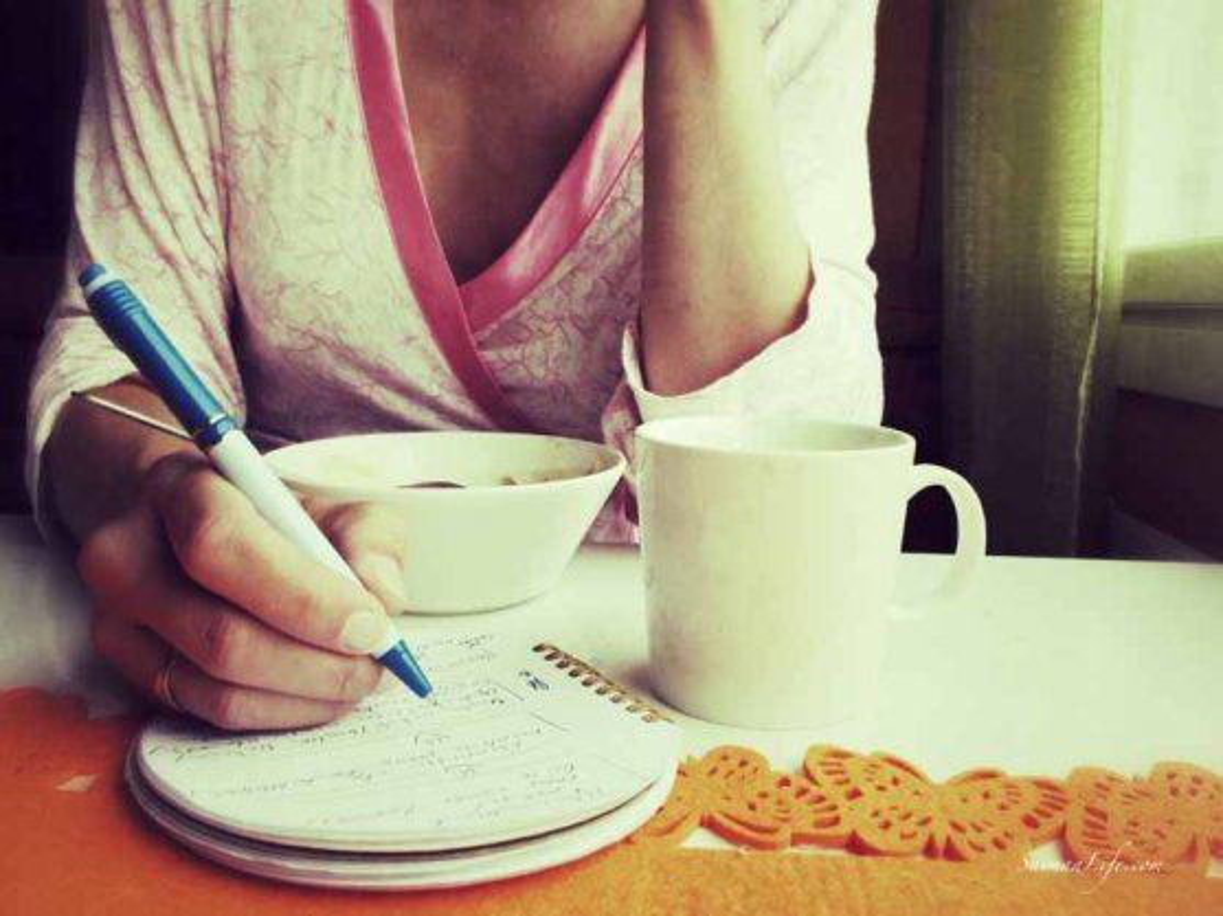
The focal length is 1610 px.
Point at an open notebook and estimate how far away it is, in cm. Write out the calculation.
Location: (422, 776)
Edges: (141, 807), (677, 745)
Span in pixels = sqrt((677 - 141)^2 + (807 - 745)^2) = 540 px
True span ≈ 14.0 cm
Distance from the camera = focal length * true span / span in pixels = 1610 * 14.0 / 540 = 41.7 cm
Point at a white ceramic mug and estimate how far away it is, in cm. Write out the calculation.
Location: (780, 563)
Edges: (705, 717), (846, 427)
Span in pixels = sqrt((846 - 705)^2 + (717 - 427)^2) = 322 px
True span ≈ 9.3 cm
Distance from the camera = focal length * true span / span in pixels = 1610 * 9.3 / 322 = 46.5 cm
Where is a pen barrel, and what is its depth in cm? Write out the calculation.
Location: (159, 361)
Edges: (99, 286), (220, 438)
Span in pixels = sqrt((220 - 99)^2 + (438 - 286)^2) = 194 px
True span ≈ 5.4 cm
Distance from the camera = focal length * true span / span in pixels = 1610 * 5.4 / 194 = 44.8 cm
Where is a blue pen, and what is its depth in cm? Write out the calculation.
Location: (222, 440)
Edges: (86, 269), (429, 690)
Span in pixels = sqrt((429 - 86)^2 + (690 - 269)^2) = 543 px
True span ≈ 15.1 cm
Distance from the camera = focal length * true span / span in pixels = 1610 * 15.1 / 543 = 44.8 cm
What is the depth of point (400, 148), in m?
0.745
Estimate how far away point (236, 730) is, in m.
0.440
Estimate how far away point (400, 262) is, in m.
0.743
